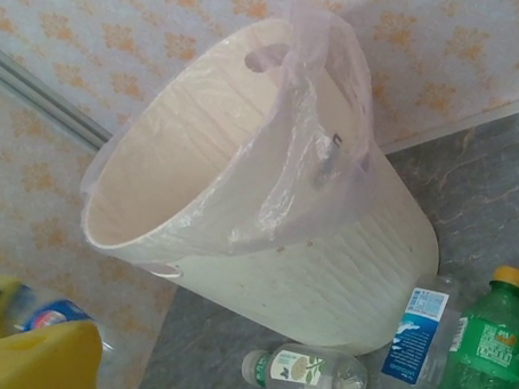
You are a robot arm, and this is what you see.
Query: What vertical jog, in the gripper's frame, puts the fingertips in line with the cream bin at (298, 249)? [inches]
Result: Go 5.3 inches down.
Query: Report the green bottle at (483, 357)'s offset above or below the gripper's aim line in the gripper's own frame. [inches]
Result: It's 8.7 inches down.
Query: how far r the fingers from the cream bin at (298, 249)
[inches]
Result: That's about 10.4 inches.
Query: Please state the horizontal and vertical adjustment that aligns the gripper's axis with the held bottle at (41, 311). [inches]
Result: Move 10.4 inches left and 8.7 inches down.
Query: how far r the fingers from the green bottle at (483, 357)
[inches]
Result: That's about 12.7 inches.
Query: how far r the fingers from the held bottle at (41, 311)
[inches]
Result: That's about 16.7 inches.
